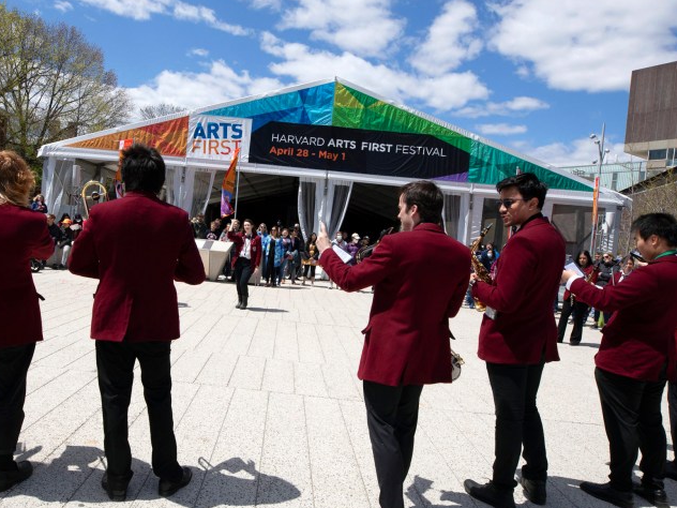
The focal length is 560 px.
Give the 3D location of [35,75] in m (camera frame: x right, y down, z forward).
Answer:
(-16.91, -10.01, 29.56)

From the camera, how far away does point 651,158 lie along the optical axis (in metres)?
53.8

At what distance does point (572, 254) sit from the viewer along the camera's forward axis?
1985 centimetres

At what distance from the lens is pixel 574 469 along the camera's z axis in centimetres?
407

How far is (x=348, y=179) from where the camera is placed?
18.6 metres

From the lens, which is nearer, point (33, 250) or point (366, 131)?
point (33, 250)

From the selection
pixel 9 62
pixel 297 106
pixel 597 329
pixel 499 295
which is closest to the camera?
pixel 499 295

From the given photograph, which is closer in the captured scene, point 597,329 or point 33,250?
point 33,250

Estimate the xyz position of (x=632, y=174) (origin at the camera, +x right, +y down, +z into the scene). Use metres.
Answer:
(21.92, -6.01, 45.97)

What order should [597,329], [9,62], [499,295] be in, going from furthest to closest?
[9,62] > [597,329] > [499,295]

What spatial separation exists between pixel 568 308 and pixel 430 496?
7982 mm

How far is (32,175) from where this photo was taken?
277cm

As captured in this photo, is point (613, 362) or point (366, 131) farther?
point (366, 131)

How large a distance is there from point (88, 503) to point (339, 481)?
1.41m

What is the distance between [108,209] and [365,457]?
230cm

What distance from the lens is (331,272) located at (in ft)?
8.84

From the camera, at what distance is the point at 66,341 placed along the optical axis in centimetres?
602

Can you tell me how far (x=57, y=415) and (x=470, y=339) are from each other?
24.0 ft

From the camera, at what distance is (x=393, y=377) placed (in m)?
2.59

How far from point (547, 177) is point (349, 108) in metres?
6.64

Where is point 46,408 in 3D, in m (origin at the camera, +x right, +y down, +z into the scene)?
(-2.14, 1.14, 3.84)

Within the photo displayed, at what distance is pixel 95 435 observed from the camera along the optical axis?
3.49m

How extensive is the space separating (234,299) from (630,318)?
9.20 metres
